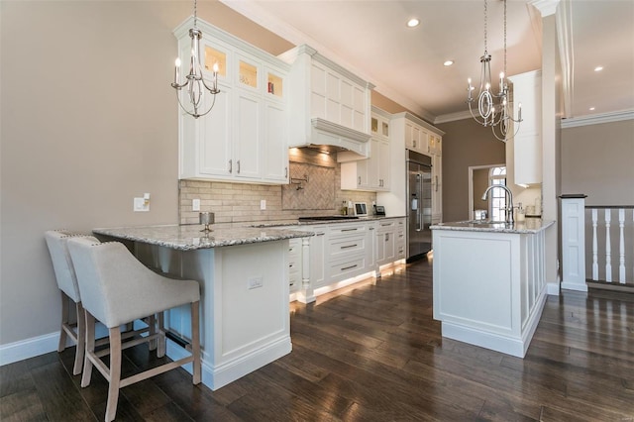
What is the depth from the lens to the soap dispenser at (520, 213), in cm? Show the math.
Opposite edges: (518, 202), (519, 221)
True size across the view ≈ 27.3 cm
Size in the image = √((519 - 518)² + (221 - 202)²) = 19 px
Focal length ≈ 310 px
Depth = focal length · true size / size in the image = 310 · 27.3 / 19 = 445.4 cm
